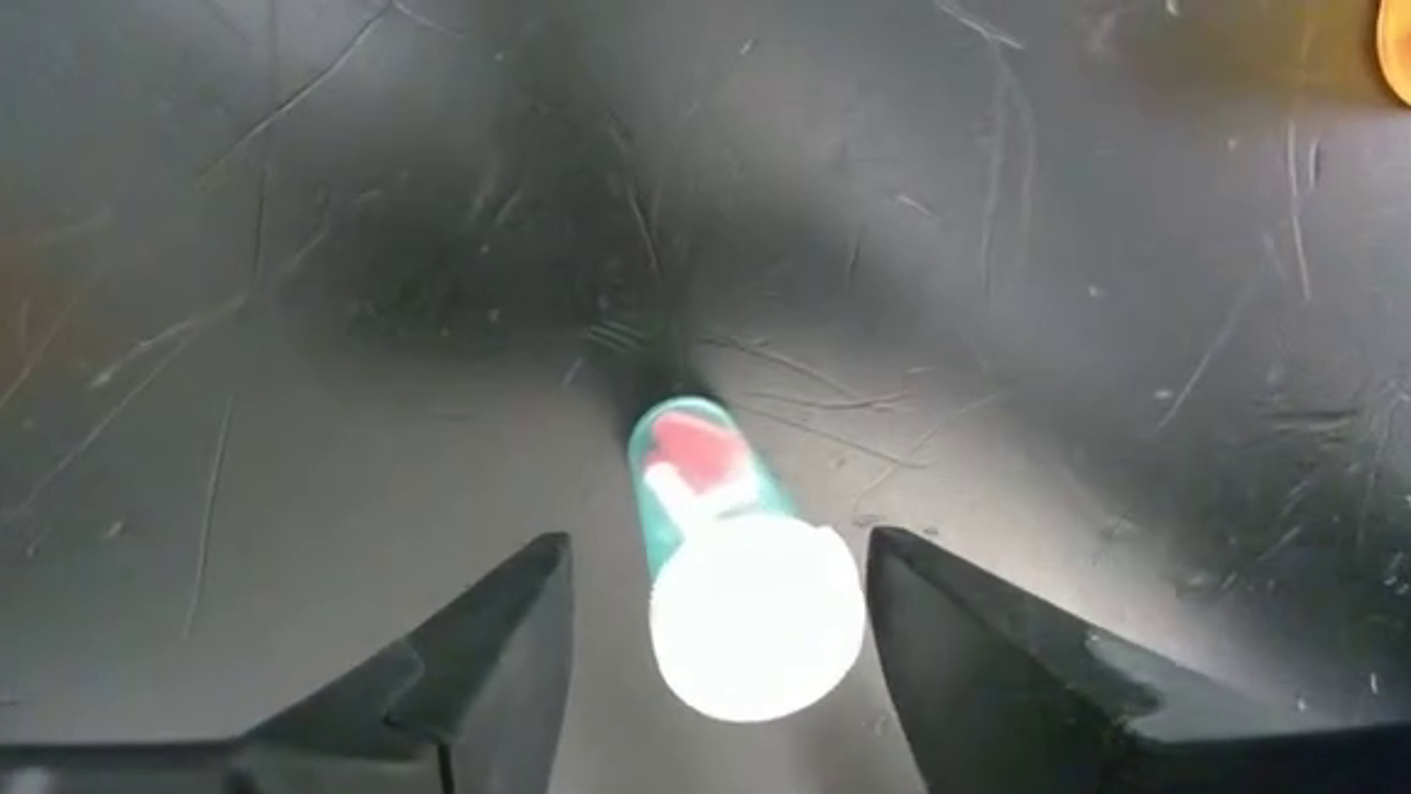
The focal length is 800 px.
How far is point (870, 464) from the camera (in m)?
0.163
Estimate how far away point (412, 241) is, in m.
0.141
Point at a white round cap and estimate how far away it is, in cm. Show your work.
Pixel: (755, 599)
Edges: (651, 635), (864, 600)
Apparent size = √((864 − 651)² + (635 − 600)²) = 216 px
Actual size ≈ 2.5 cm
Distance from the camera = focal length × actual size / apparent size = 800 × 2.5 / 216 = 9.3 cm
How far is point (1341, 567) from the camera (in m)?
0.180
